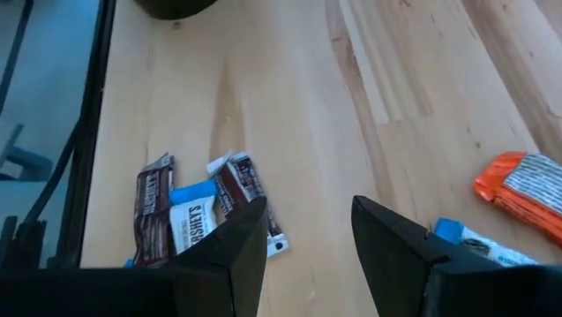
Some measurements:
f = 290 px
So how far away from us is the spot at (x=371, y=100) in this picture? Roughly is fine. 0.21 m
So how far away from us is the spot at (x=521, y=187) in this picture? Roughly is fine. 0.15 m
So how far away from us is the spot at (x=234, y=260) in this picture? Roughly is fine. 0.06 m
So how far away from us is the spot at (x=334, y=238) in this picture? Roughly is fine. 0.18 m
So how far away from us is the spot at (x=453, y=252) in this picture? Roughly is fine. 0.06 m
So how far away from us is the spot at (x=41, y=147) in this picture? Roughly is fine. 0.26 m
